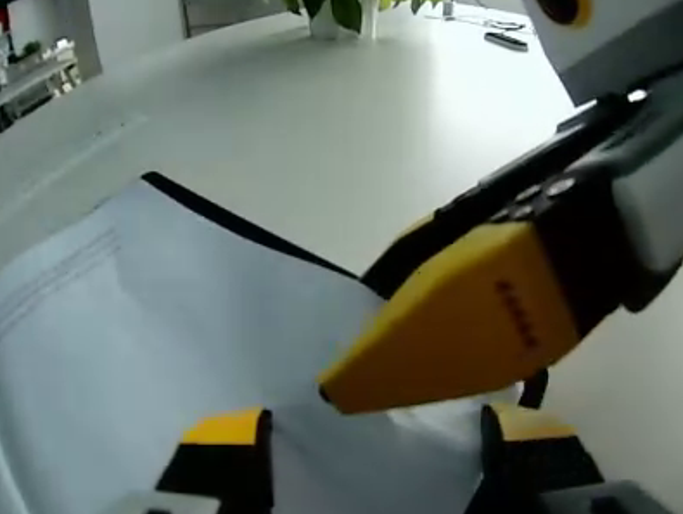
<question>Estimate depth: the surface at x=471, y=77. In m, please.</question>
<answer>Close to 0.418 metres.</answer>
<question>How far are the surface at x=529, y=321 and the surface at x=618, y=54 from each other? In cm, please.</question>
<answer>Somewhere around 9.8 centimetres.</answer>
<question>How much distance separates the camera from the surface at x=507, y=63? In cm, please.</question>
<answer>I'd say 49.2 centimetres.</answer>
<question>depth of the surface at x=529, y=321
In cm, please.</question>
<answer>I'd estimate 5.0 centimetres.</answer>
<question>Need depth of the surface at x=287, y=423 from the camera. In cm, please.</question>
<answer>The depth is 12.0 centimetres.</answer>
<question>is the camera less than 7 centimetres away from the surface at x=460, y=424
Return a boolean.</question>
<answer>false</answer>
